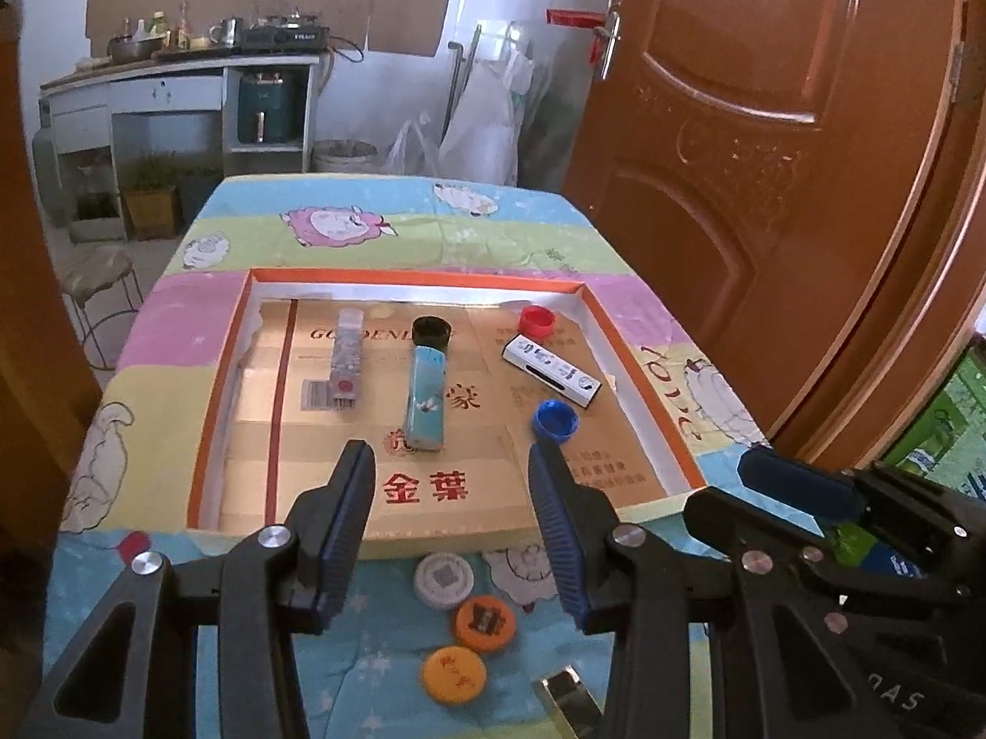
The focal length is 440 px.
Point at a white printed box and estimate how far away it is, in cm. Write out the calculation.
Location: (551, 372)
Endpoints: (508, 343), (594, 396)
Span in the image = sqrt((594 - 508)**2 + (396 - 343)**2) = 101 px
Actual span ~ 7.7 cm
Distance from the camera = focal length * actual span / span in the image = 440 * 7.7 / 101 = 33.5 cm
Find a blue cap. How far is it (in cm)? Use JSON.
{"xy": [555, 418], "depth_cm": 29.7}
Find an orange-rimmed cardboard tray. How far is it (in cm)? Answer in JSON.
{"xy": [217, 410], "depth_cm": 23.7}
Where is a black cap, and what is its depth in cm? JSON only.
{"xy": [432, 330], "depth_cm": 34.7}
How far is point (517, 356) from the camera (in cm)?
33.5
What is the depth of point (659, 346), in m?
0.410
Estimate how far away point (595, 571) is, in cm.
7.1
